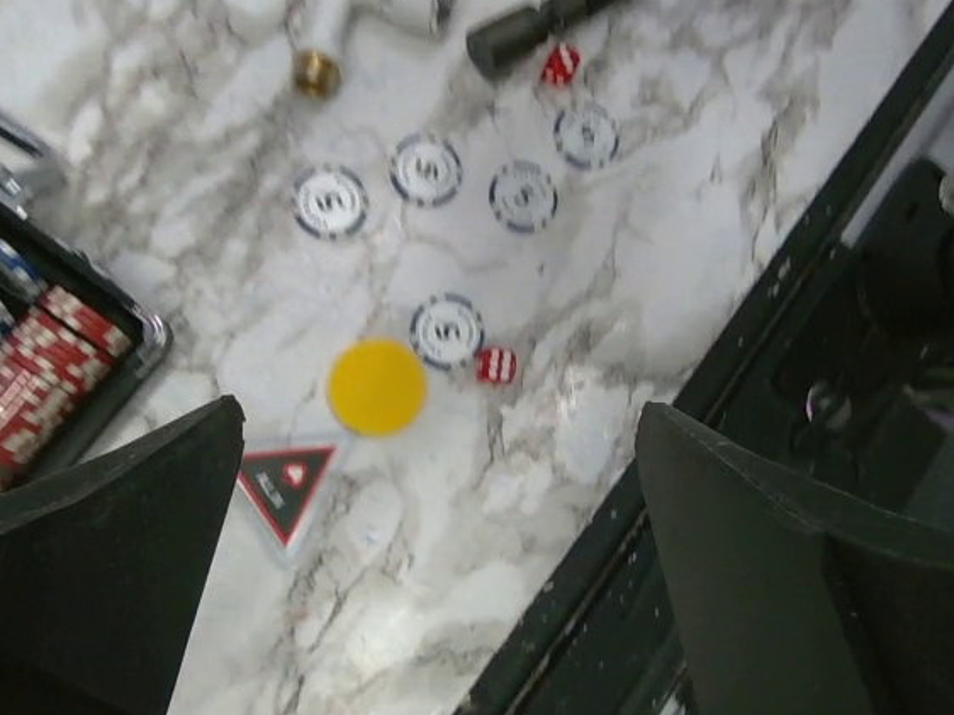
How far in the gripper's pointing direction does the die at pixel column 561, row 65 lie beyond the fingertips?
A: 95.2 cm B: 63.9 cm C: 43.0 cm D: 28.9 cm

D

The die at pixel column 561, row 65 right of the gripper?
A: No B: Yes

B

